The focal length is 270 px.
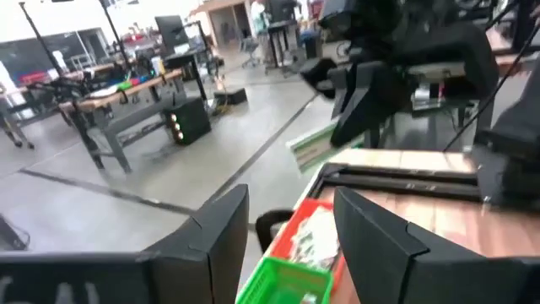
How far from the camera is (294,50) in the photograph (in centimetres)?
565.4

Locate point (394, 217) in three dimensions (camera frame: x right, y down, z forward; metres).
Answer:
(0.035, 0.018, 0.078)

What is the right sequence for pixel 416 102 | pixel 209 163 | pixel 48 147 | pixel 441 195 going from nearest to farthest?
pixel 441 195 → pixel 416 102 → pixel 209 163 → pixel 48 147

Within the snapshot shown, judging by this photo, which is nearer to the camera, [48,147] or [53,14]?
[53,14]

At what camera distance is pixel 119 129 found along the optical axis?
300.4 cm

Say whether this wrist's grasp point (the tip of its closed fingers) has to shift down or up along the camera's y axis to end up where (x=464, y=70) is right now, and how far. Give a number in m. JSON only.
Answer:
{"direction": "up", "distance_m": 0.078}

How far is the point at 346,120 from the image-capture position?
24.1 cm

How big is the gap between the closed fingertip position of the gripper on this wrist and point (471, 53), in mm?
165

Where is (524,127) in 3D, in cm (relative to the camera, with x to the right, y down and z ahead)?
(38.9, -4.2, 41.6)

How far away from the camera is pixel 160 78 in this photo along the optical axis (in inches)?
130.40

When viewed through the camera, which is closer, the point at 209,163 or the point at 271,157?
the point at 271,157

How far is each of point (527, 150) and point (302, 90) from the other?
13.601ft

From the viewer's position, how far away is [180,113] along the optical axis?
3.300 metres

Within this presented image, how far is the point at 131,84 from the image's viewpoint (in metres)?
3.080

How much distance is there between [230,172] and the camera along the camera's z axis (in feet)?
8.500

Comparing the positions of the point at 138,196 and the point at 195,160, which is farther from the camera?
the point at 195,160

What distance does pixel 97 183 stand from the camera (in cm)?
298.4

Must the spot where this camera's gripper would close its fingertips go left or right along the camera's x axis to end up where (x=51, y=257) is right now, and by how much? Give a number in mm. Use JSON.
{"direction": "left", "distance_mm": 39}

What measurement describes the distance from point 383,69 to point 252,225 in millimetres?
1746

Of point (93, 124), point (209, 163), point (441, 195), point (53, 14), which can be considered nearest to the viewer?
point (441, 195)

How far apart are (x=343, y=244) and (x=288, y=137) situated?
2.929 m

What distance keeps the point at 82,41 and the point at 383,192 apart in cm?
538.3

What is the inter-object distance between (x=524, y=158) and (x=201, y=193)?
2.204 metres

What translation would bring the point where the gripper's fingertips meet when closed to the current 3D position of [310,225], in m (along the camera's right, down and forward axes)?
(0.057, 0.102, 0.358)

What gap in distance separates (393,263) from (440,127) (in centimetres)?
263.2

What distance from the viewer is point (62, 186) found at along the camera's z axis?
3.114m

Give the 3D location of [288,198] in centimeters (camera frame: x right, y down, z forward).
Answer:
(12.2, 33.0, 203.7)
